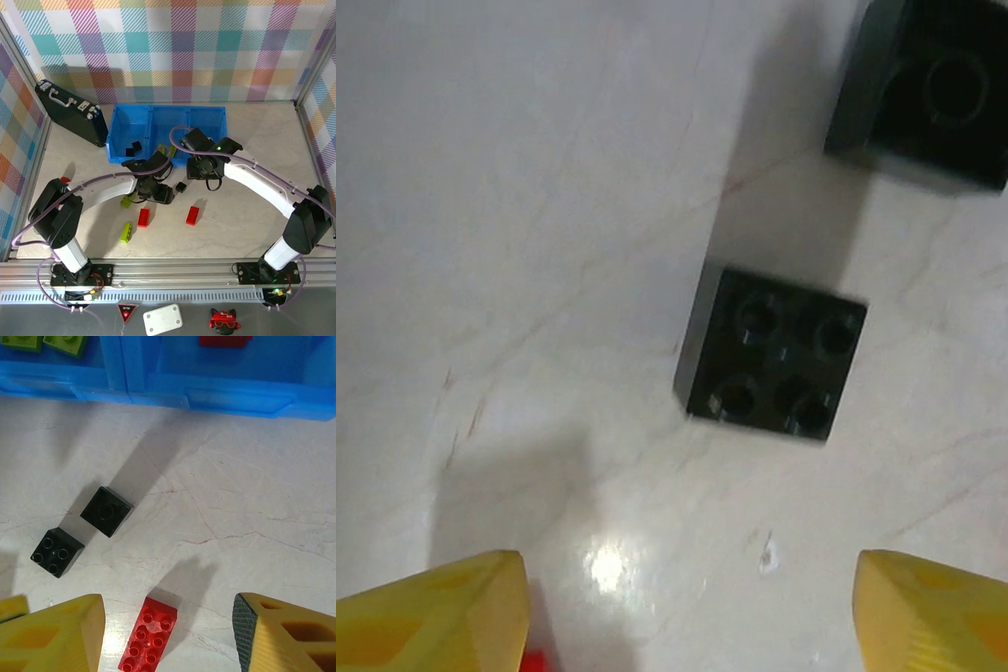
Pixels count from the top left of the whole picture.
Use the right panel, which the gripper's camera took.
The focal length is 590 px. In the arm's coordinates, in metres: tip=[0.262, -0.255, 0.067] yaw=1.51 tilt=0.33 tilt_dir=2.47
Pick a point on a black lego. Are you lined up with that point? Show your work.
Black lego: pixel (771, 352)
Spot straight below the gripper: (650, 473)
Offset right in the image ≈ 0.023 m
Offset up in the image ≈ 0.032 m
Image right, in the arm's axes = (cos(yaw), sin(yaw)) = (cos(1.51), sin(1.51)) = (0.061, 0.998)
Image up, in the arm's axes = (-sin(yaw), cos(yaw)) = (-0.998, 0.061)
Move = offset right × image right + offset up × image up = 0.023 × (0.061, 0.998) + 0.032 × (-0.998, 0.061) = (-0.031, 0.025) m
Target = tip + move = (0.262, -0.255) + (-0.031, 0.025) = (0.231, -0.230) m
Length of the move = √((-0.031)² + 0.025²) = 0.040 m
Lined up (within 0.02 m)? 0.040 ≥ 0.02, so no
